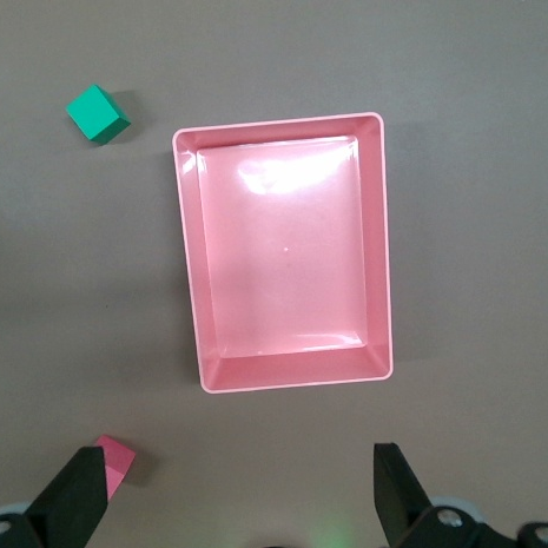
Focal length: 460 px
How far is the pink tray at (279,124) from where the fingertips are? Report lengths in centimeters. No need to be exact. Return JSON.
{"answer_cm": 44}
